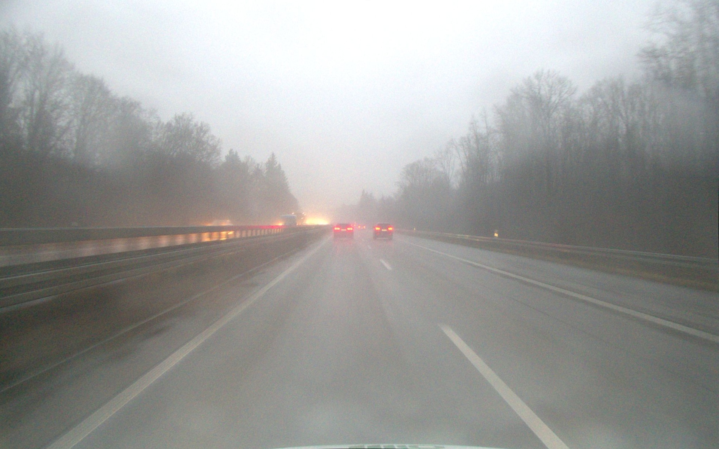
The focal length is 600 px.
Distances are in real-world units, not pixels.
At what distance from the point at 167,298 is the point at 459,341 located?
16.6ft

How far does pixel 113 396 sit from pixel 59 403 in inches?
16.8

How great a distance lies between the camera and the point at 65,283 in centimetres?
838

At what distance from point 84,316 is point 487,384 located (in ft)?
18.9

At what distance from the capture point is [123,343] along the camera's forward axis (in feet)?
24.1

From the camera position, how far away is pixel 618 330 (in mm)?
8708

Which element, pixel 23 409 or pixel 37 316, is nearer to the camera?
pixel 23 409

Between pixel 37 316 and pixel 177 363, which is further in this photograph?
pixel 37 316

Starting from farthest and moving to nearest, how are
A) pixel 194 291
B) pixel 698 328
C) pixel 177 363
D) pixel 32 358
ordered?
pixel 194 291 > pixel 698 328 > pixel 177 363 > pixel 32 358

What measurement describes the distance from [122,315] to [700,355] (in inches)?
282

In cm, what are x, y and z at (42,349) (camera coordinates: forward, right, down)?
(620, -332, 126)

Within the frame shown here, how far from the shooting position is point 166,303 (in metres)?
9.86

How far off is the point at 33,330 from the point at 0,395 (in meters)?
2.40

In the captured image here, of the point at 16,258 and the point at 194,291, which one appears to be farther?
the point at 194,291

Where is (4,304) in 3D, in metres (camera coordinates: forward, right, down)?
(6.50, -3.88, 0.86)

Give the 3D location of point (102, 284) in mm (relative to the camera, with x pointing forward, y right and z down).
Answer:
(10459, -4551, 1056)

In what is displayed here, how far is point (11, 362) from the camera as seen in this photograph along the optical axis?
223 inches

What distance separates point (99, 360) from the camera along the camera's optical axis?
22.3 ft

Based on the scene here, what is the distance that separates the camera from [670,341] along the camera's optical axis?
824 centimetres

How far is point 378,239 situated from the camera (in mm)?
59932

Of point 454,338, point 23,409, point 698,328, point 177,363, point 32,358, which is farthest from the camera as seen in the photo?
point 698,328

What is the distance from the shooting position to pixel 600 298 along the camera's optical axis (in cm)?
1308

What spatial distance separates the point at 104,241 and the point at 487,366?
7030mm
